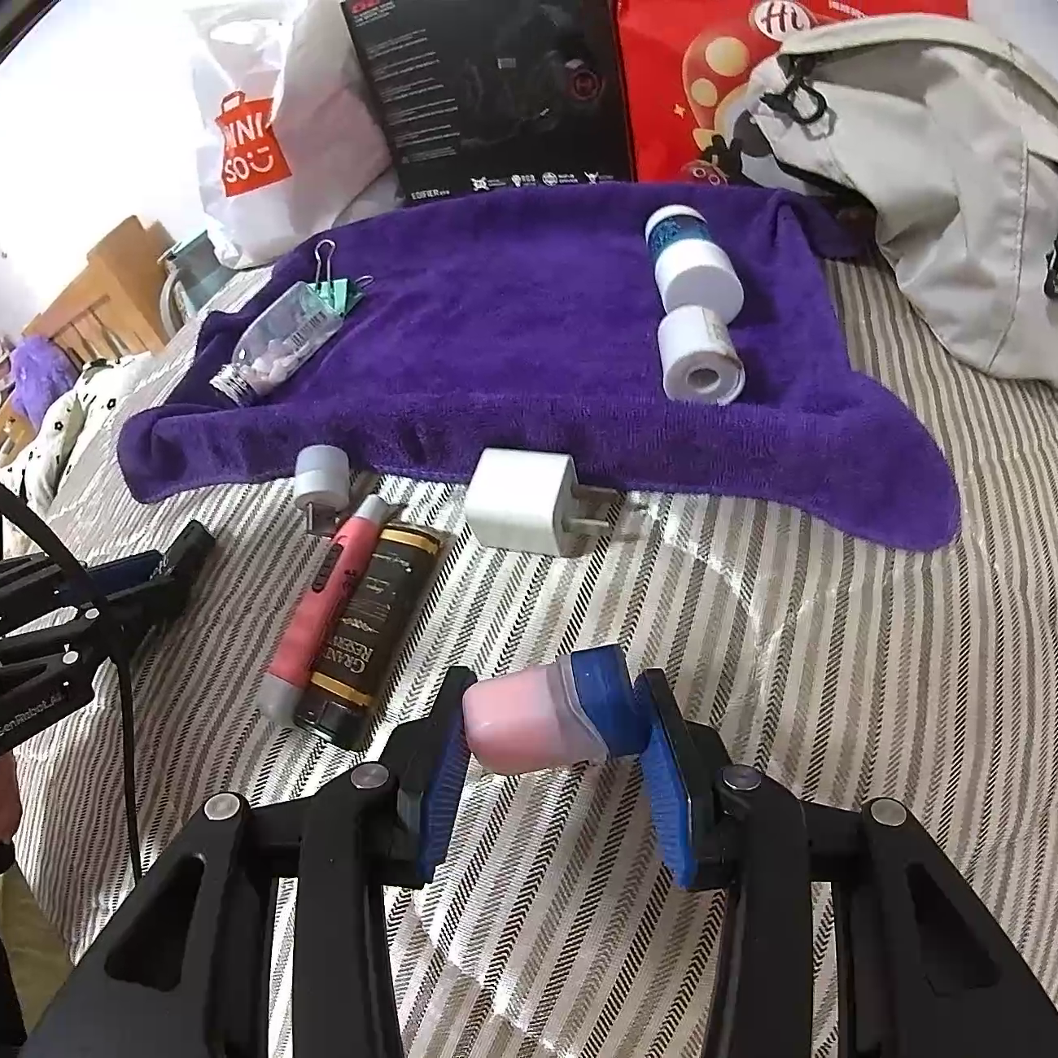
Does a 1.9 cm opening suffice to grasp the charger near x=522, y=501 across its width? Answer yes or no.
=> no
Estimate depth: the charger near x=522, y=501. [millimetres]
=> 145 mm
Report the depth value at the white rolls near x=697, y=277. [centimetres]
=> 17.8 cm
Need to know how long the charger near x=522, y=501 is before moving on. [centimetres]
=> 5.2 cm
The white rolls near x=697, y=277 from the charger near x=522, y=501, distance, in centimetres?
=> 12.4 cm
